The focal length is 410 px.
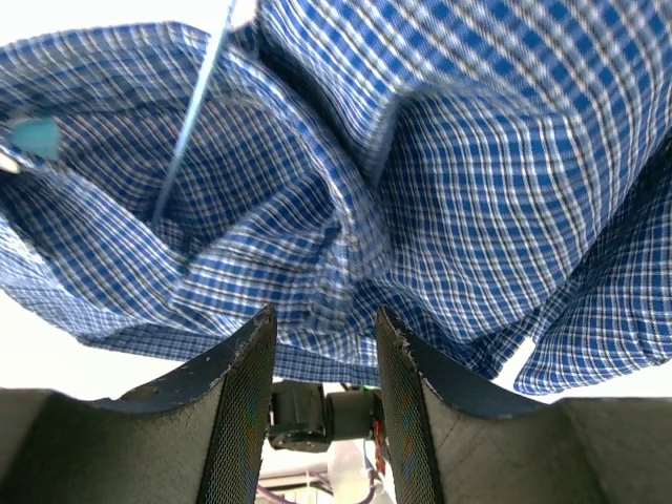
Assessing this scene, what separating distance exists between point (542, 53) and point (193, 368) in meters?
0.113

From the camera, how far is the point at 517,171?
12.7 cm

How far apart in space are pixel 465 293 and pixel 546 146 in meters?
0.065

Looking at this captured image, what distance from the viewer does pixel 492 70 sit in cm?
10.7

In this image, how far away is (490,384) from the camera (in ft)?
0.267

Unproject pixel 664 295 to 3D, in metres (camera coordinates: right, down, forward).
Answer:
(0.119, 0.015, 0.147)

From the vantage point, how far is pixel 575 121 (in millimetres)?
111

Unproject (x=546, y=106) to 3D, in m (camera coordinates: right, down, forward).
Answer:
(0.057, -0.040, 0.110)

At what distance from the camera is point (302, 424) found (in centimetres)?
49.3

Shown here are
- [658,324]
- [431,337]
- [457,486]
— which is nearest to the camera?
[457,486]

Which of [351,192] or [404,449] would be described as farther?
[351,192]

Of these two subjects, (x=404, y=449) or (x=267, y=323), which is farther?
(x=267, y=323)

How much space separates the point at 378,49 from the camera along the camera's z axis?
0.375ft

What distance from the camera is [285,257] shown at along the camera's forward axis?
0.173m

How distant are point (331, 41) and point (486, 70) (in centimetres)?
4.5

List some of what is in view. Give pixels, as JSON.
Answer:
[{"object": "hanger wire", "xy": [190, 126]}, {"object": "shirt", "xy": [420, 179]}]

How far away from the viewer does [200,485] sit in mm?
65
